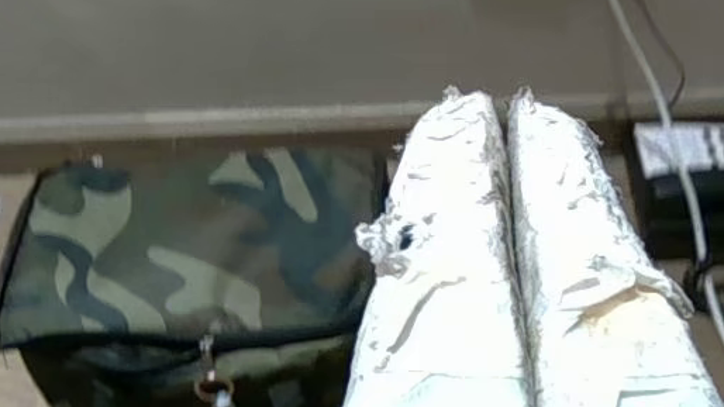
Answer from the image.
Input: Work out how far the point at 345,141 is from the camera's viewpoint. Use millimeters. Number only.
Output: 1023
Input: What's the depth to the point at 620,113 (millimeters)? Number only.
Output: 982
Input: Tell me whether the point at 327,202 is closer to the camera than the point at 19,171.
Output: yes
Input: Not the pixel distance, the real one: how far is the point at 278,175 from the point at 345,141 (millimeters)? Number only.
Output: 236
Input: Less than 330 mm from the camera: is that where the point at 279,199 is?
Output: no
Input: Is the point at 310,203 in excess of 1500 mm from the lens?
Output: no
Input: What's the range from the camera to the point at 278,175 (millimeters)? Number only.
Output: 798
